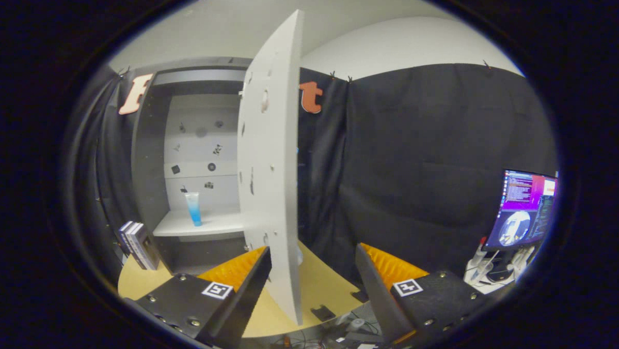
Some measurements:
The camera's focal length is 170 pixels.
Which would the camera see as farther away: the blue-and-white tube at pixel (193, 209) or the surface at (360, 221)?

surface at (360, 221)

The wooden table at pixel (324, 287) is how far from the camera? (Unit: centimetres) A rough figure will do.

51

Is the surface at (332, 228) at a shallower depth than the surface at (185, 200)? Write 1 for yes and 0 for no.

0

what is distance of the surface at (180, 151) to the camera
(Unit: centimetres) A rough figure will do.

61

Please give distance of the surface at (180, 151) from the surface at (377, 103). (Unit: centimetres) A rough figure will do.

114

